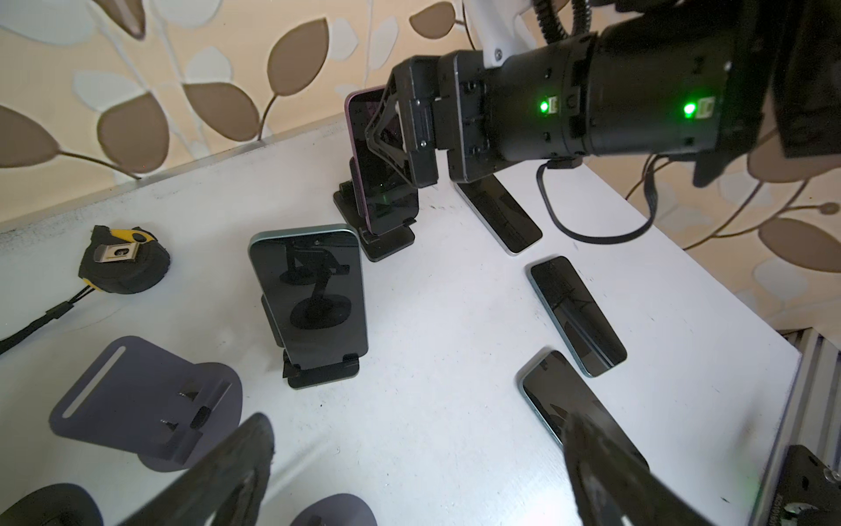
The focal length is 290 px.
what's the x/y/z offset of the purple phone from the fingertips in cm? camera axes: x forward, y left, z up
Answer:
(24.3, 3.7, 12.1)
